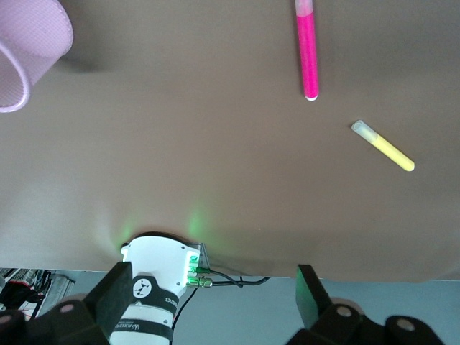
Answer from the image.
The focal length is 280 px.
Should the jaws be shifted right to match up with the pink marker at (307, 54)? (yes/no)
yes
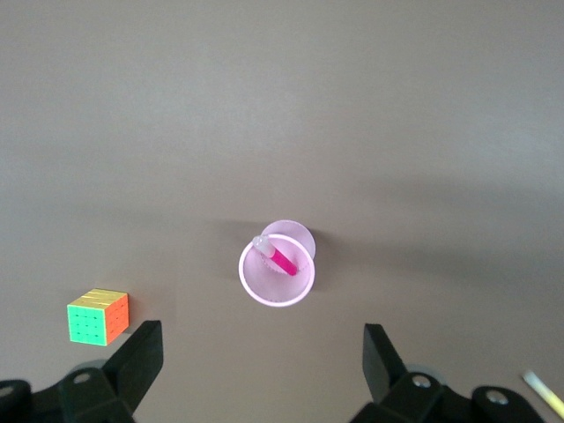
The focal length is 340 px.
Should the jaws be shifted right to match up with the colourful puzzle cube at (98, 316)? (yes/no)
no
